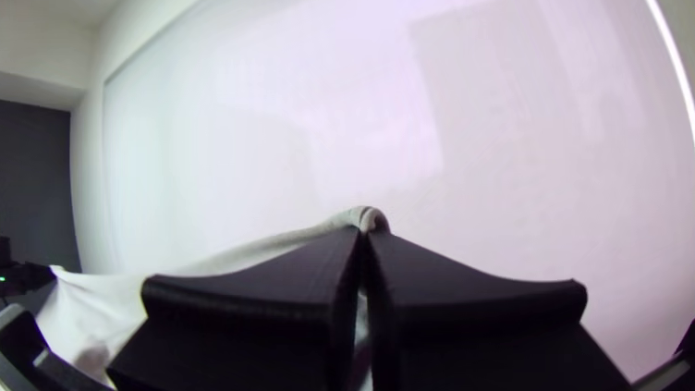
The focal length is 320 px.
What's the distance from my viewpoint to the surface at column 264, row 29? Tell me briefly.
0.687m.

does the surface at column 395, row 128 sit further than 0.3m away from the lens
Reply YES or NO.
YES

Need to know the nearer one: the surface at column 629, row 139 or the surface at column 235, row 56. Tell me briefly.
The surface at column 629, row 139, by the look of it.

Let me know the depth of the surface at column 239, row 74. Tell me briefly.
Around 0.723m.

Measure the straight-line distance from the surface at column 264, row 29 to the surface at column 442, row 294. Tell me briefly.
About 0.797m.

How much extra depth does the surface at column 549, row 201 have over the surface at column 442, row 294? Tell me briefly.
About 0.444m further away.

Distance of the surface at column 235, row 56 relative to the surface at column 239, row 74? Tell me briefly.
Estimated: 0.057m.

